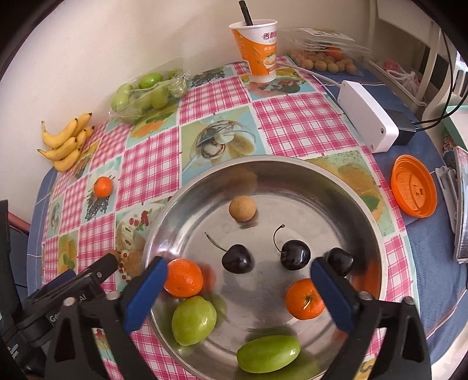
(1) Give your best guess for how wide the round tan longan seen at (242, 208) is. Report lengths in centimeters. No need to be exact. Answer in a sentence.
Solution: For the round tan longan seen at (242, 208), the width is 3 cm.
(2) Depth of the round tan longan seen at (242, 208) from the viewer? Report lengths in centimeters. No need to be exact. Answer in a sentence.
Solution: From the lens, the round tan longan seen at (242, 208) is about 17 cm away.
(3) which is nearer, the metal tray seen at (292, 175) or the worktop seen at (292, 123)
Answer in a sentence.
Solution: For the metal tray seen at (292, 175) versus the worktop seen at (292, 123), closer to the camera is the metal tray.
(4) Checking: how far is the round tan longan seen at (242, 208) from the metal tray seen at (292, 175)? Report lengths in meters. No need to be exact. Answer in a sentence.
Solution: A string stretched from the round tan longan seen at (242, 208) to the metal tray seen at (292, 175) would measure 0.06 m.
